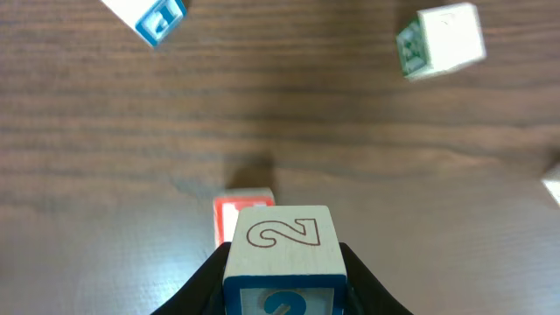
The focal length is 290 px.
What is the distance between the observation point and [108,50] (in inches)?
6.57

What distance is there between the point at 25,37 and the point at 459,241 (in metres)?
0.293

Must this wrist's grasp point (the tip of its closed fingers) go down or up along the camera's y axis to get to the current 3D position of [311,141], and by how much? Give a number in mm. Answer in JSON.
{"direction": "up", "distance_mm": 44}

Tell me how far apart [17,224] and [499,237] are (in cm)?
29.8

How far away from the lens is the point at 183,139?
170 mm

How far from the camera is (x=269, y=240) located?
8.1cm

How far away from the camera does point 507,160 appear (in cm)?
18.5

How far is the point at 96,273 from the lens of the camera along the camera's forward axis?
0.167 m

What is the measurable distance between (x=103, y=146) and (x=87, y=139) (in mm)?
10

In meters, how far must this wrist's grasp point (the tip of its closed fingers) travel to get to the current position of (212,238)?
0.089

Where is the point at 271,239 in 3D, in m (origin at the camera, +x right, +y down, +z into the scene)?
(-0.003, 0.023, 0.082)

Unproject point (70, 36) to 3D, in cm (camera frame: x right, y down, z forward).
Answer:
(-12.5, -7.2, 16.5)

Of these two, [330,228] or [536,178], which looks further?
[536,178]

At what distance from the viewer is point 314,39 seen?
175mm

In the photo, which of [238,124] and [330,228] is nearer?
[330,228]

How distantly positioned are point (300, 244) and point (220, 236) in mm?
74

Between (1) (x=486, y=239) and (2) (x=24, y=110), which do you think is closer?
(2) (x=24, y=110)

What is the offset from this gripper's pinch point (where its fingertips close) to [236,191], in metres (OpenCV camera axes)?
(-0.027, -0.014, 0.077)

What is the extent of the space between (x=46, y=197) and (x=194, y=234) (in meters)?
0.089

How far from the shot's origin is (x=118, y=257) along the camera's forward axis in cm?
16.8

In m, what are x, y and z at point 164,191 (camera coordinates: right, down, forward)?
(-0.071, 0.020, 0.170)

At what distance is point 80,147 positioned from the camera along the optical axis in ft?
0.545

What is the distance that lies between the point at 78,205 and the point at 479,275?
255 millimetres

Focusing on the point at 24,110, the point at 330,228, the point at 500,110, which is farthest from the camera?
the point at 500,110

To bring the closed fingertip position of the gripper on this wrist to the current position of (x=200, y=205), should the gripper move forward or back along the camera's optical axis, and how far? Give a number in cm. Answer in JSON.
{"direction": "forward", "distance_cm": 7.6}

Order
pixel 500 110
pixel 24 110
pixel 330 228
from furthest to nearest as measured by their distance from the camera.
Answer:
pixel 500 110 > pixel 24 110 > pixel 330 228

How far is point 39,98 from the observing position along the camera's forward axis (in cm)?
16.4
